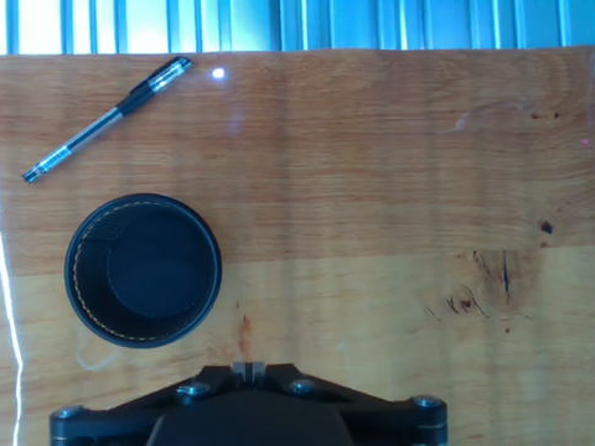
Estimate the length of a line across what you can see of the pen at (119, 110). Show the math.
Actual size ~ 14.7 cm
Edge pixels: (28, 182), (186, 58)
Size in the image = sqrt((186 - 28)**2 + (182 - 58)**2) = 201 px
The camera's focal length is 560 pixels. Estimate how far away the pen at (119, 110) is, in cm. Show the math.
Distance = focal length * actual size / size in the image = 560 * 14.7 / 201 = 41.0 cm
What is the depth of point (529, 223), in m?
0.445
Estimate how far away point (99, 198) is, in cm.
41.6
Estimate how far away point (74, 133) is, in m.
0.417
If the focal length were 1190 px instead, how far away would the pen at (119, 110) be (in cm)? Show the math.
Distance = focal length * actual size / size in the image = 1190 * 14.7 / 201 = 87.0 cm
